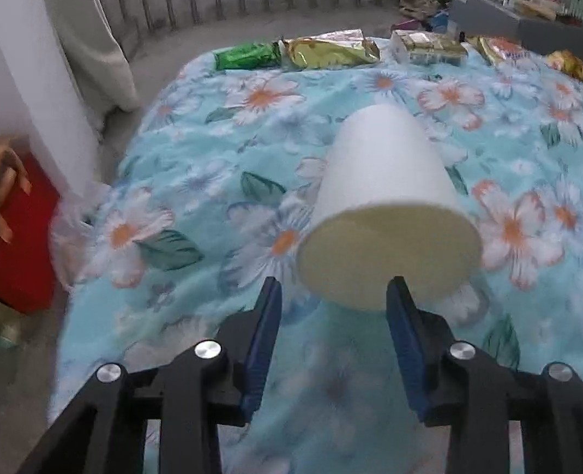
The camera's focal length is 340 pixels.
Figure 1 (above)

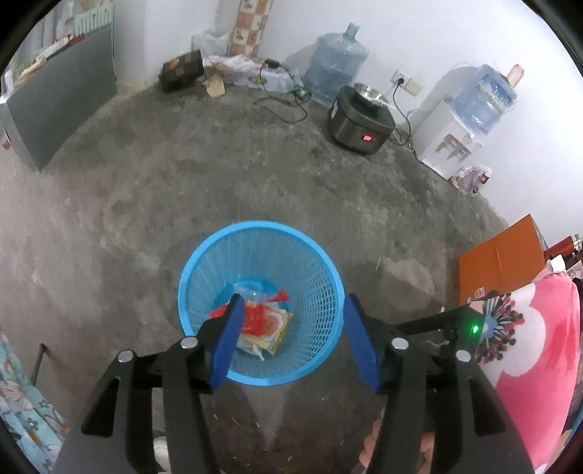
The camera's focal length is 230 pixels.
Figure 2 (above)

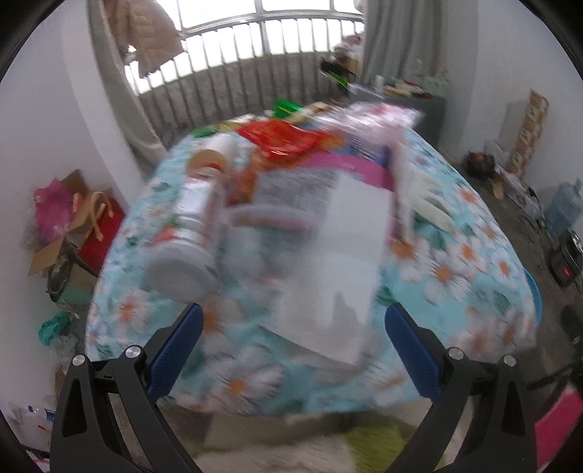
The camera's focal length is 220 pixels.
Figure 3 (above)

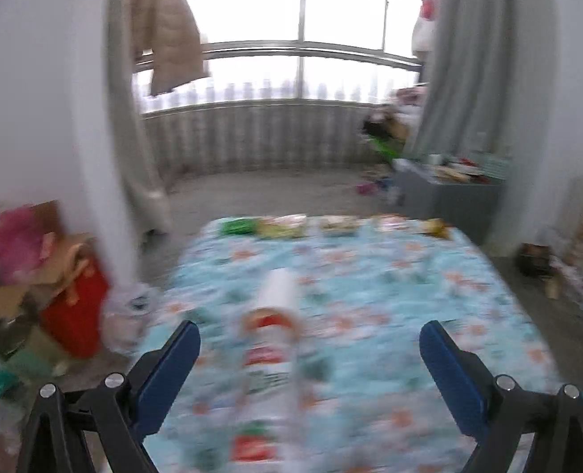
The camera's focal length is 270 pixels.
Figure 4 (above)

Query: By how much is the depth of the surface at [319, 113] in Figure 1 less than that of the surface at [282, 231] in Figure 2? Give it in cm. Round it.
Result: 14 cm
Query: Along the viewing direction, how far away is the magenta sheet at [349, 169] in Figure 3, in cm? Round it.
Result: 22 cm
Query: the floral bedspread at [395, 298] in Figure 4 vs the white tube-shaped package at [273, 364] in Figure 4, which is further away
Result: the floral bedspread
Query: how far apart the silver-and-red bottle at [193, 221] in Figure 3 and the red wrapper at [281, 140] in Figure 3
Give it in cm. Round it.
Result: 15 cm
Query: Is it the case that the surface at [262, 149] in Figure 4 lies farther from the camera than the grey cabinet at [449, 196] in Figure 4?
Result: yes
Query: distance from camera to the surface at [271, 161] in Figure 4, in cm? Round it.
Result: 234 cm
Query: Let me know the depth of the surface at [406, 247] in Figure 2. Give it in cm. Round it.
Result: 76 cm
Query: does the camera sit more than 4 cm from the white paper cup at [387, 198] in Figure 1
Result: yes
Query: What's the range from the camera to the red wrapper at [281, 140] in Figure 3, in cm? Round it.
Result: 25 cm
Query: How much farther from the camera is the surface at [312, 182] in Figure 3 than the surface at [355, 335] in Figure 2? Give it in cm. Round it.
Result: 13 cm
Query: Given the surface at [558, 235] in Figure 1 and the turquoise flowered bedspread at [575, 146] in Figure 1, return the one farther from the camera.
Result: the turquoise flowered bedspread at [575, 146] in Figure 1
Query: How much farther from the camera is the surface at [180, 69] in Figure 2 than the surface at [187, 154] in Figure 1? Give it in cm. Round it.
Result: 49 cm
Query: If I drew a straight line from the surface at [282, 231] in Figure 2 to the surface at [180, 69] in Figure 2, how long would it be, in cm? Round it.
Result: 95 cm
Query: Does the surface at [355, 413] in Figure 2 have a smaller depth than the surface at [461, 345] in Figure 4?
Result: no
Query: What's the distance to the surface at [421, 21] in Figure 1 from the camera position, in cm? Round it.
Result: 152 cm
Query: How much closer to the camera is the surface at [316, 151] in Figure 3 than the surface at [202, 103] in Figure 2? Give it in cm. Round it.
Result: 57 cm
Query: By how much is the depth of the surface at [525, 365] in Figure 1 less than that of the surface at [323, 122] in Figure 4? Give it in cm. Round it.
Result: 208 cm
